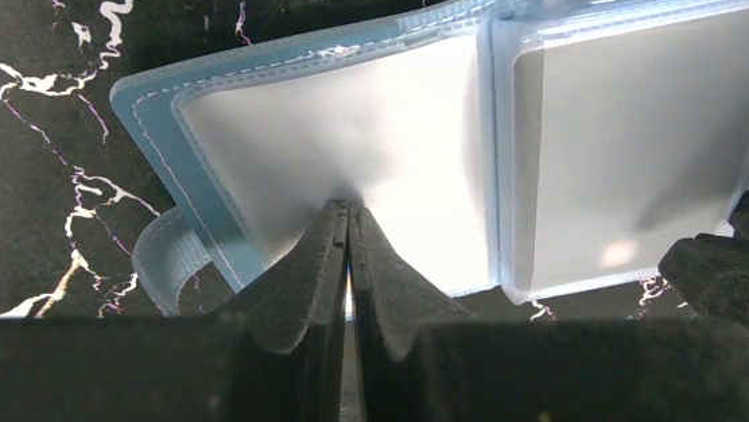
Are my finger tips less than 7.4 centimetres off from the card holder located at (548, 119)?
yes

